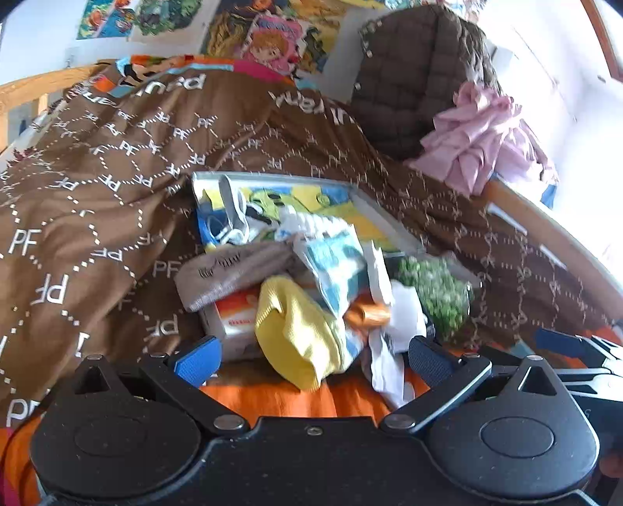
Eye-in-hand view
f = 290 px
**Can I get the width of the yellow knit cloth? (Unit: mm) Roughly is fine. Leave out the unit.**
64

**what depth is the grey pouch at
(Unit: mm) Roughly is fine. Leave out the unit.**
245

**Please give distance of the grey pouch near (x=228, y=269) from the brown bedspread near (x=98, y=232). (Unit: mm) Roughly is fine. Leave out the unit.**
149

